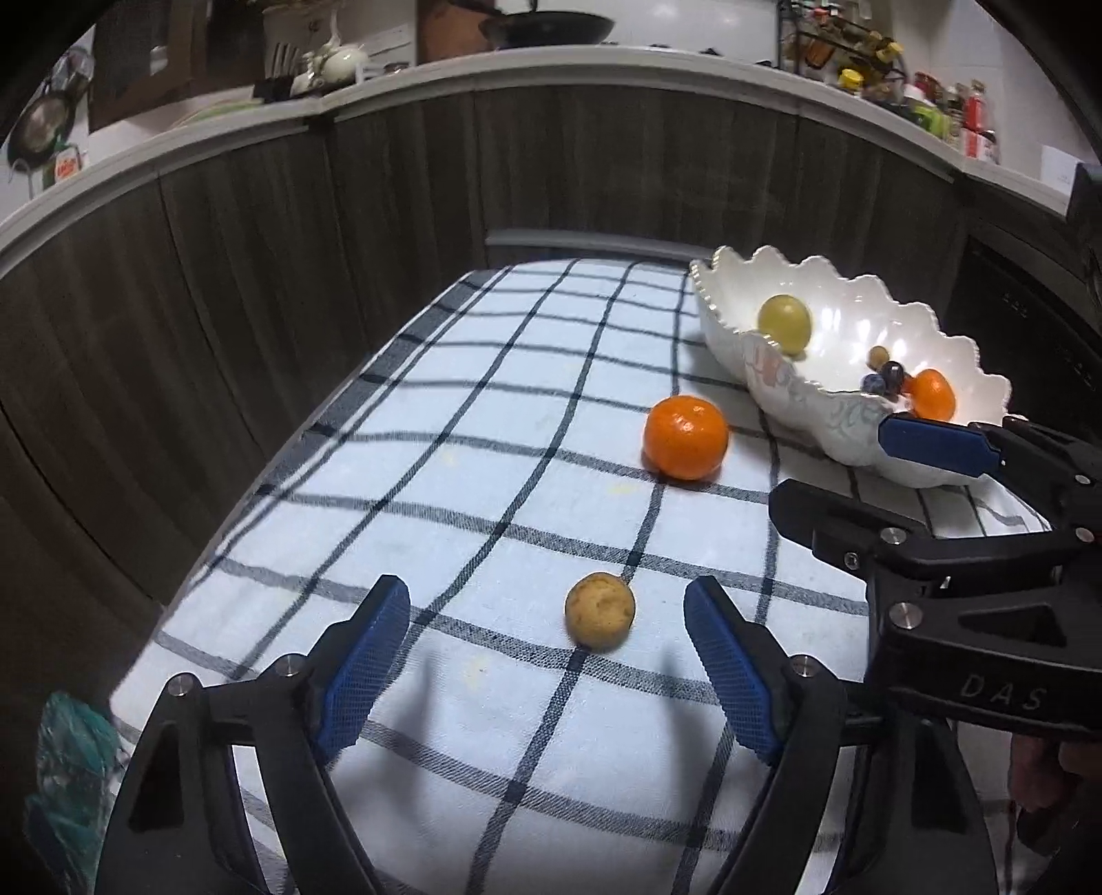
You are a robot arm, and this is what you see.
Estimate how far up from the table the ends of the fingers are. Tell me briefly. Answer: The tips are 3.5 cm up.
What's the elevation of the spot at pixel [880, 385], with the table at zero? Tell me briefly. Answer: Its height is 2.3 cm.
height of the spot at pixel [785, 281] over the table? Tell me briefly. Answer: Its height is 4.5 cm.
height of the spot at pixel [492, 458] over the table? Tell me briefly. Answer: Its height is 0.0 cm.
